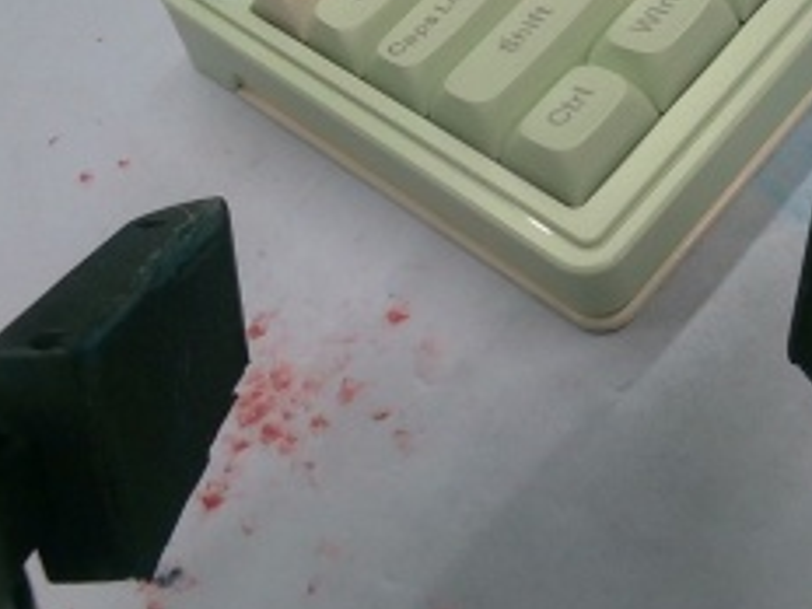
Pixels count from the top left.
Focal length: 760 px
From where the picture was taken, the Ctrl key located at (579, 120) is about 13 centimeters away.
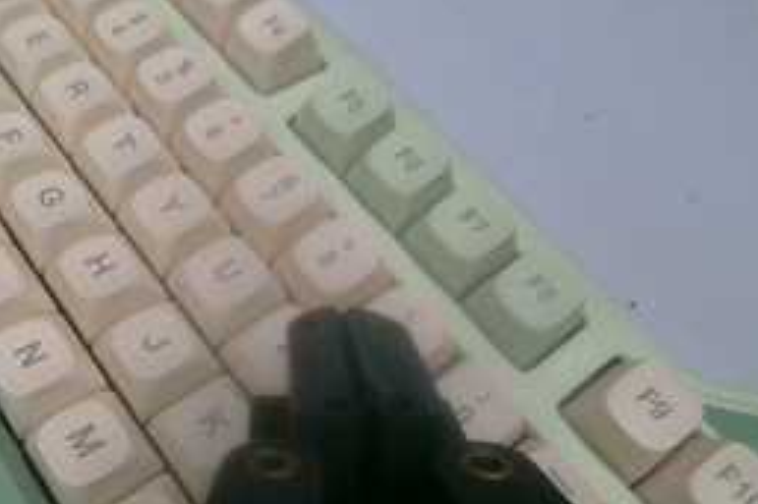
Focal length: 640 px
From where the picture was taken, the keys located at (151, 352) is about 11 centimeters away.
